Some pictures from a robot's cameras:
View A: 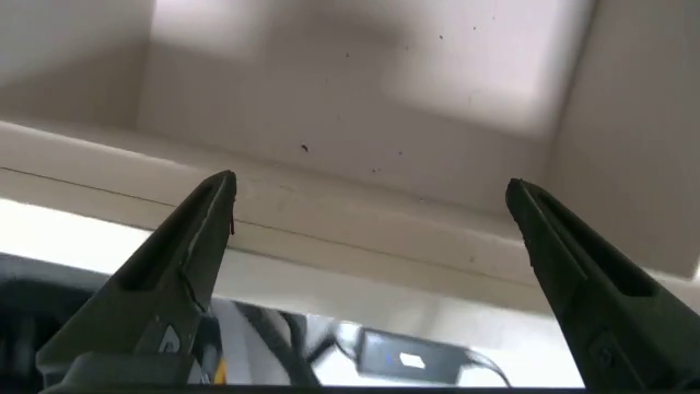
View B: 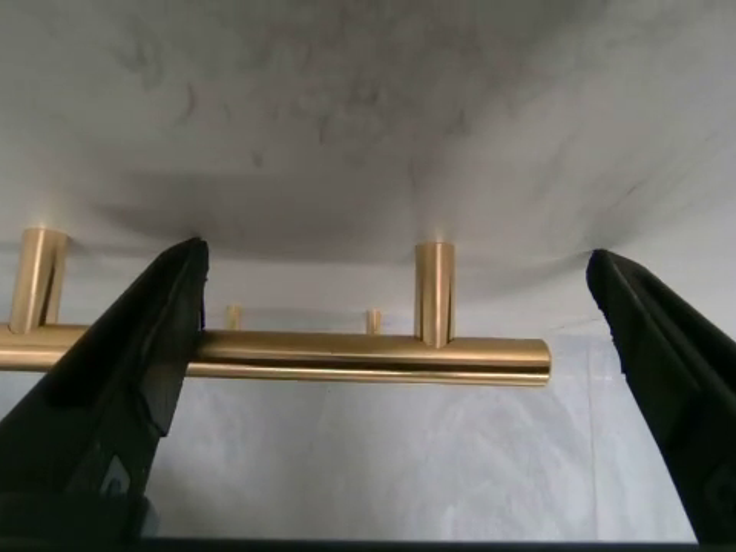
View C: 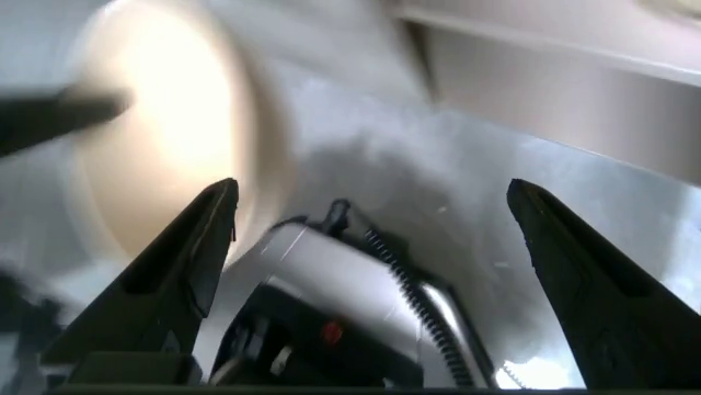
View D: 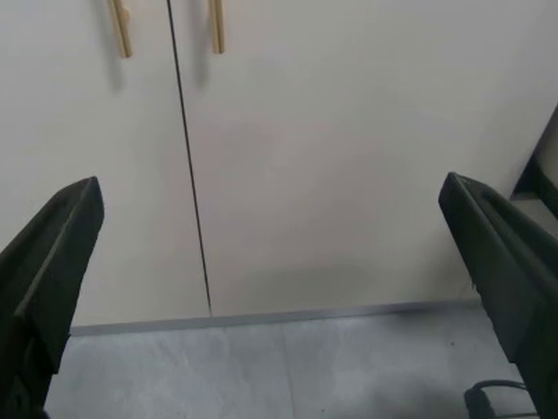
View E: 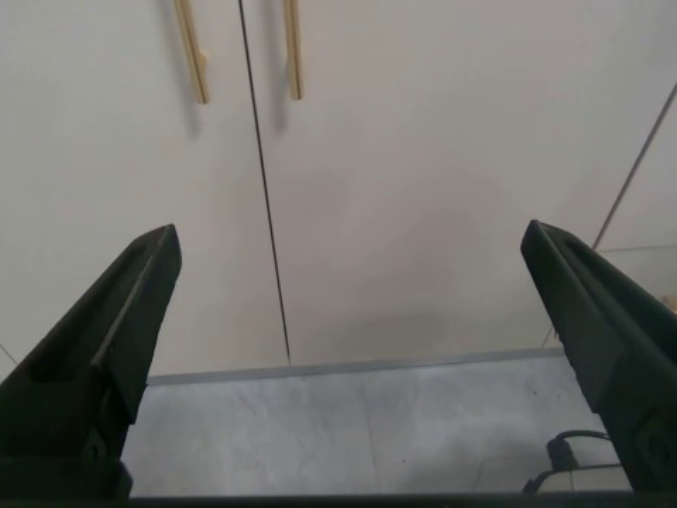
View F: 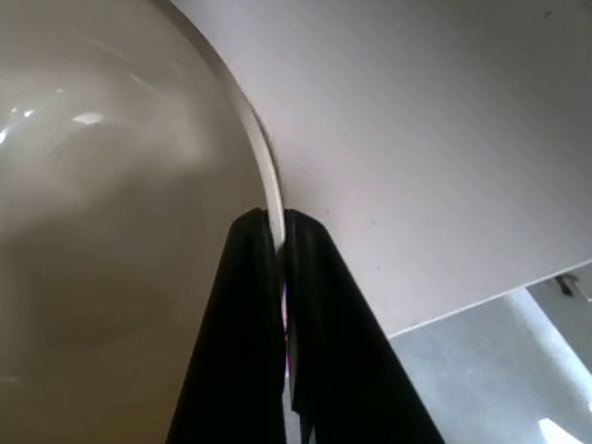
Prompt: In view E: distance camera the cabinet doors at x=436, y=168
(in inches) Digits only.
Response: 18.9

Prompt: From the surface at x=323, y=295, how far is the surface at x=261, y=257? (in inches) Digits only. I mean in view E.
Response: 4.1

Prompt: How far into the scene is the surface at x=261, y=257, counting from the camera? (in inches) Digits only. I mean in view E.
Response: 21.3

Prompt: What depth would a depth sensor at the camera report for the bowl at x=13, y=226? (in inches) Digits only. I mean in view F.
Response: 6.8

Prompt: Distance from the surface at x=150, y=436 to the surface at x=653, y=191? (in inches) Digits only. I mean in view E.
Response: 31.3

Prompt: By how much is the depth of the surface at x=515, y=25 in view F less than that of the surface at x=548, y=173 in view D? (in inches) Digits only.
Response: 15.0

